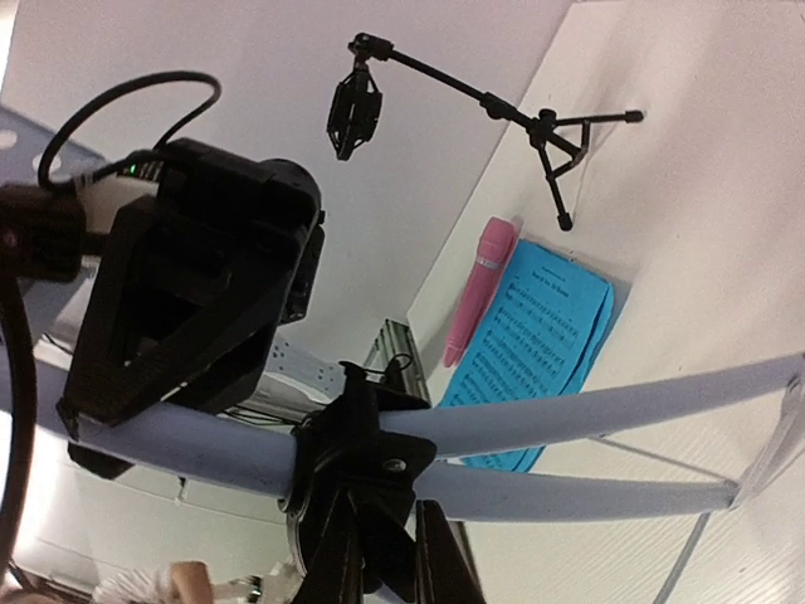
**aligned with the black collar at (x=357, y=458) within 2.7 cm?**
Yes

**So how far away from us is the black collar at (x=357, y=458) in this picture? Round it. Reply in plain English.**
The distance between the lens and the black collar at (x=357, y=458) is 10 cm.

